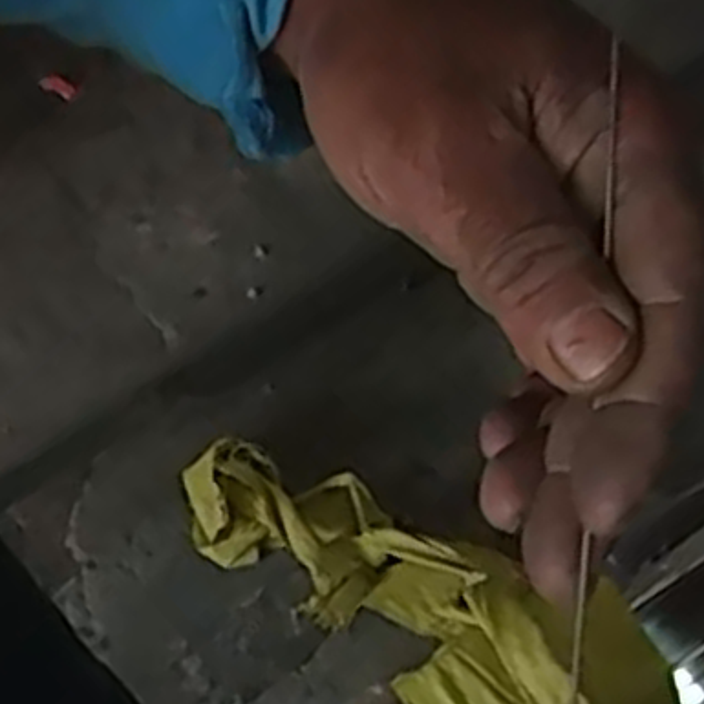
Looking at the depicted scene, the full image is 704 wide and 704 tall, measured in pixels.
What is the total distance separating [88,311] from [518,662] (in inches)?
26.83

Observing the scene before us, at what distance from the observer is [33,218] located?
4.671 feet

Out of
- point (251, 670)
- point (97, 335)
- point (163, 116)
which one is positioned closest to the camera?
point (251, 670)

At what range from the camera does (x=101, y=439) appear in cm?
122.7

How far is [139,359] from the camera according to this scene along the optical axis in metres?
1.291

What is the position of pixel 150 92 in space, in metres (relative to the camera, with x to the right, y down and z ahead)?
(-0.265, -0.342, 1.535)

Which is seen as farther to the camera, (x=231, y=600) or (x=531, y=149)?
(x=231, y=600)

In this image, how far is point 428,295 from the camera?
4.262ft

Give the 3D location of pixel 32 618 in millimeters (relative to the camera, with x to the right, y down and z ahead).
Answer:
(-129, 106, 485)

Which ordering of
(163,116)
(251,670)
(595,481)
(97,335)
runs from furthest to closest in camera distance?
(163,116)
(97,335)
(251,670)
(595,481)

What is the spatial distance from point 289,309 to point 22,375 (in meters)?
0.300

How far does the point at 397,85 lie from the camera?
23.7 centimetres

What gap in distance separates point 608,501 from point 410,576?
0.875m

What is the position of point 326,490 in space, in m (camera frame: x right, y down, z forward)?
(-0.026, 0.130, 1.151)

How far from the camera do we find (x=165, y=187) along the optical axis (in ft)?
4.750

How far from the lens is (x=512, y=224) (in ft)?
0.771

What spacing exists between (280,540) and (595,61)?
0.936 meters

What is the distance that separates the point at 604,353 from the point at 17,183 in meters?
1.327

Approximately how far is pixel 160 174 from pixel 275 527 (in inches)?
21.05

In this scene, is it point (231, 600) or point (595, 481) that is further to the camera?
point (231, 600)

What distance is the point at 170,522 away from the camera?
46.40 inches

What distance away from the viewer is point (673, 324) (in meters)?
0.231

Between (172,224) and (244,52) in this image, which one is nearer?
(244,52)
